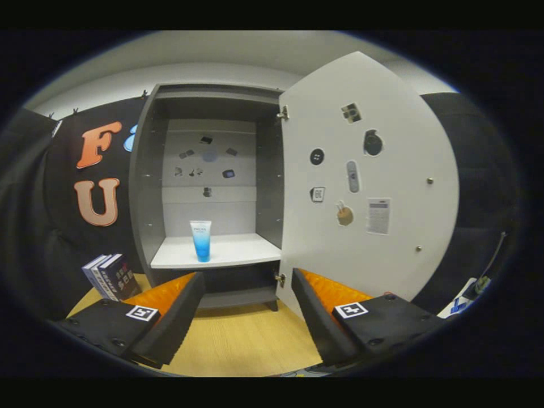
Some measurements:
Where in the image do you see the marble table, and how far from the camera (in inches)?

I'd need a view that shows the marble table, and this one doesn't.

